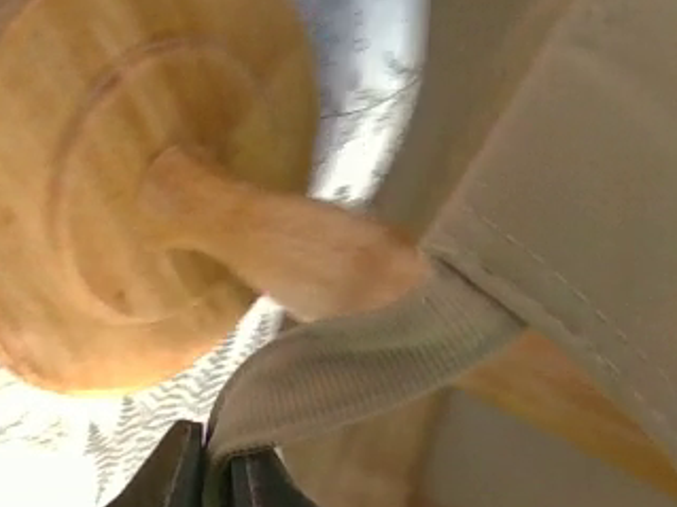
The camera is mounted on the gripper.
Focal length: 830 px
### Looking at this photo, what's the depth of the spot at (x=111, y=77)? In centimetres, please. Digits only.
22.7

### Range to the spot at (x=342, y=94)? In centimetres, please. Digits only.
36.2

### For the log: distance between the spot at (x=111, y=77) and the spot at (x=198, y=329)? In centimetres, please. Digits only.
10.4

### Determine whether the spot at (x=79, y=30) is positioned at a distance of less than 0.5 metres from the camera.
Yes.

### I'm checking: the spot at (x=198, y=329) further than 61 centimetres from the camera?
No.

